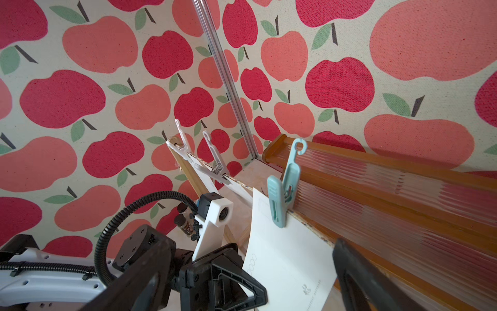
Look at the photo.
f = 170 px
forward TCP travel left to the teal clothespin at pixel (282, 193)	5.0cm
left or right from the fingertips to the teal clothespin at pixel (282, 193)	right
